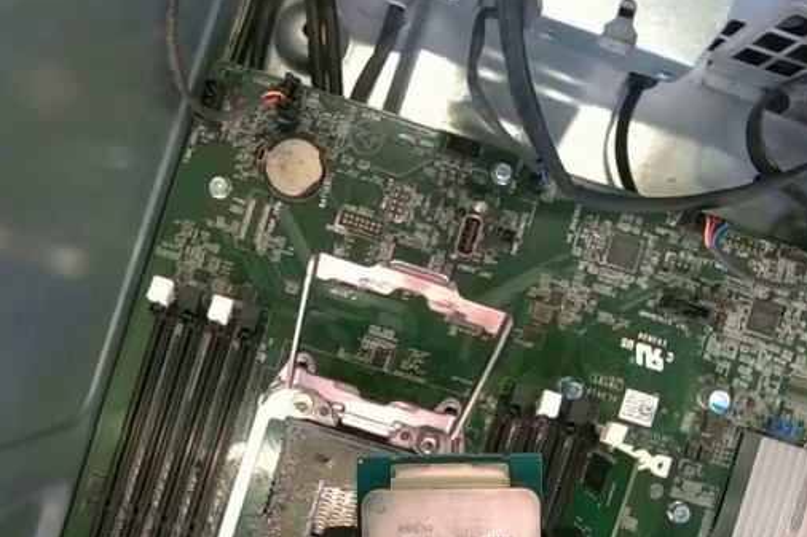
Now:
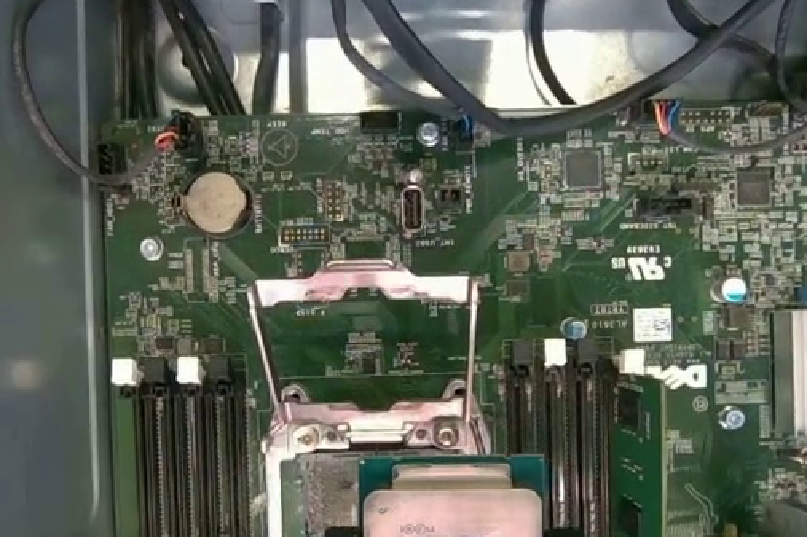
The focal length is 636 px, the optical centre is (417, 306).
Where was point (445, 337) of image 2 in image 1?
[455, 357]
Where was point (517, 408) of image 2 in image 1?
[497, 441]
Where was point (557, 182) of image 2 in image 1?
[598, 255]
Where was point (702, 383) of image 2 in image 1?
[664, 473]
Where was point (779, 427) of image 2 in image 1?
[715, 533]
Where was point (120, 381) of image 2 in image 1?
[153, 298]
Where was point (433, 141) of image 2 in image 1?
[503, 181]
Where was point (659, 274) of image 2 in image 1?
[659, 366]
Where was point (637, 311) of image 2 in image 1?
[629, 391]
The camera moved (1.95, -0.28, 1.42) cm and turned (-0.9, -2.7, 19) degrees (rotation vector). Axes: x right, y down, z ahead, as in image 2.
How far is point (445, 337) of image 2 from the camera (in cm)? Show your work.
Match in image 1: (455, 357)
Lens distortion: small
Corrected for the turn = (455, 357) rotated by (0.9, 2.7, -19) degrees = (498, 327)
Disparity in x = 498 − 445 = 53 px
Pixels from centre = 498 − 417 = 81 px
Depth = (focal length × move right − pixels from centre × move ahead) / disparity = (636 × 1.95 − 81 × 1.42) / 53 = (1240.2 − 115.02) / 53 = 1125.18 / 53 = 21.2 cm
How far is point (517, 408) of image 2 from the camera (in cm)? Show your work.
Match in image 1: (497, 441)
Lens distortion: small
Corrected for the turn = (497, 441) rotated by (0.9, 2.7, -19) degrees = (565, 393)
Disparity in x = 565 − 517 = 48 px
Pixels from centre = 565 − 417 = 148 px
Depth = (focal length × move right − pixels from centre × move ahead) / disparity = (636 × 1.95 − 148 × 1.42) / 48 = (1240.2 − 210.16) / 48 = 1030.04 / 48 = 21.5 cm
